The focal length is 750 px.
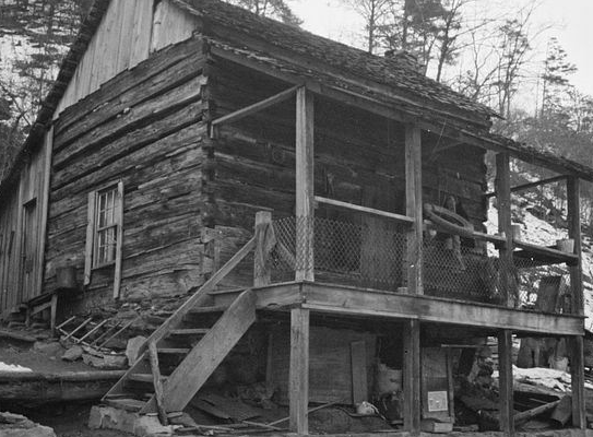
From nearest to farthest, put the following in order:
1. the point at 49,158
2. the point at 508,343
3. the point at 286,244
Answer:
the point at 286,244, the point at 508,343, the point at 49,158

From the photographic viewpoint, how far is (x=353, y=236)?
388 inches

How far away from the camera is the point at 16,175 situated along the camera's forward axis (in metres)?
13.5

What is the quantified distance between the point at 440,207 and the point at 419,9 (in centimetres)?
338

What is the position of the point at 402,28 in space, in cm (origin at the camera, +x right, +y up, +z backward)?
(187, 332, -1342)

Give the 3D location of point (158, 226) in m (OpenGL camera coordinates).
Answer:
(-1.78, -0.11, -9.87)

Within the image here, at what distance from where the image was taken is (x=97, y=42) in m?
11.9

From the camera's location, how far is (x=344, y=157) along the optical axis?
10694mm

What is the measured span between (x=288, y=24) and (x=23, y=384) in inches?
260

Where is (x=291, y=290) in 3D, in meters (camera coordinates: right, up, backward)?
(-0.06, -0.77, -8.07)

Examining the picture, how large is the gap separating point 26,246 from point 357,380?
6.40 metres

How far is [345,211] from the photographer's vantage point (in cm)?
1013

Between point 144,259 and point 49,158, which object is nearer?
point 144,259

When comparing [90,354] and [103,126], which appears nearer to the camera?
[90,354]

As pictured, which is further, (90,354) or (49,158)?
(49,158)

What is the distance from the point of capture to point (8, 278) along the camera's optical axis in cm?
1332

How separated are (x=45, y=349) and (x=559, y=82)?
7570mm

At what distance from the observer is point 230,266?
8.77 meters

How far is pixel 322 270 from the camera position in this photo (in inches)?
382

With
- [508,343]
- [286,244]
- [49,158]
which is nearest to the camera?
[286,244]

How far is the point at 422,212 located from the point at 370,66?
2.94 meters

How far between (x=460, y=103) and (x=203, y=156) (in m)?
5.43

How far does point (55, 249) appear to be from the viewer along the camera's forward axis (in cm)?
1212
